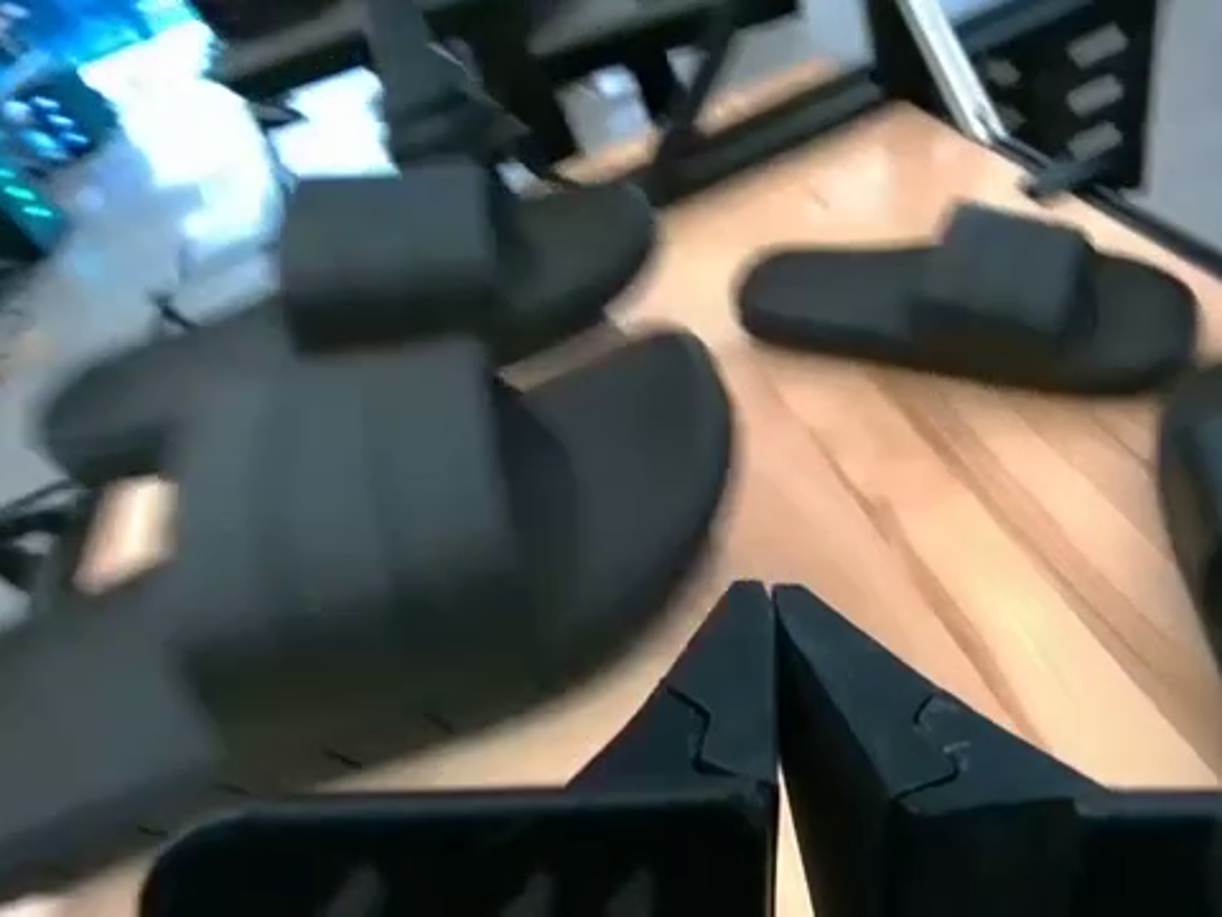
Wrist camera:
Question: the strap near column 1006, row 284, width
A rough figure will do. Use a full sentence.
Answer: The width of the strap near column 1006, row 284 is 3 inches.

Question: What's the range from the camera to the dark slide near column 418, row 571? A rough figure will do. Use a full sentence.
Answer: By my estimate, the dark slide near column 418, row 571 is 7 inches from the camera.

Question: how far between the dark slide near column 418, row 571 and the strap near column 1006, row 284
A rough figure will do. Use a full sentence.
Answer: The strap near column 1006, row 284 lies at a distance from the dark slide near column 418, row 571 of about 13 inches.

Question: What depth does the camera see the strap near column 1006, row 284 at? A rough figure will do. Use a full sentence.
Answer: The photo places the strap near column 1006, row 284 at a depth of 16 inches.

